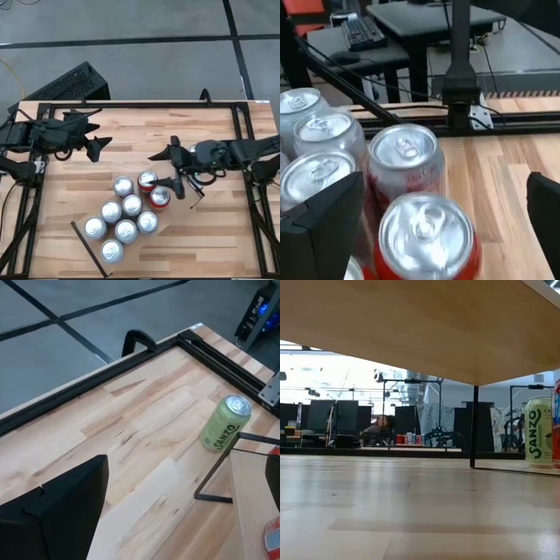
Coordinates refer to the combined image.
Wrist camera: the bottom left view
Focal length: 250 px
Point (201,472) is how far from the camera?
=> 50.1 cm
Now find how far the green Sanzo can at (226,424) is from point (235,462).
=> 13.8 cm
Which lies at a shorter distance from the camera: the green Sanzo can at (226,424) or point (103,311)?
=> the green Sanzo can at (226,424)
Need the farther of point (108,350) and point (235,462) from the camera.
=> point (108,350)
